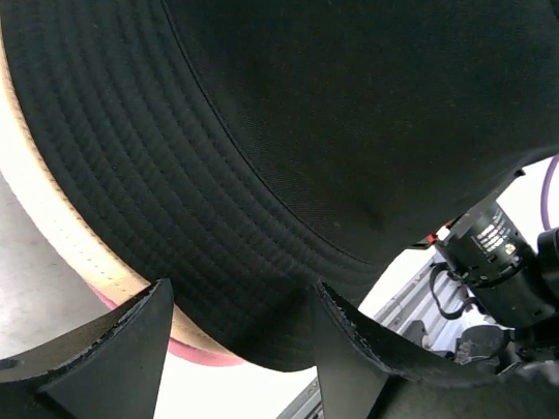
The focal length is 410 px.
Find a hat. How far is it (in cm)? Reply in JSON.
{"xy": [248, 146], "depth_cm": 13.5}
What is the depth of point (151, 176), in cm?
13.3
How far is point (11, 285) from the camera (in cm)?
21.9
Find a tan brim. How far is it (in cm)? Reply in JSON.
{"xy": [6, 133], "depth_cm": 12.9}
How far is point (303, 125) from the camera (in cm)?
13.2
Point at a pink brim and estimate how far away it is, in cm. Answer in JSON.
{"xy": [193, 355], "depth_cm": 17.0}
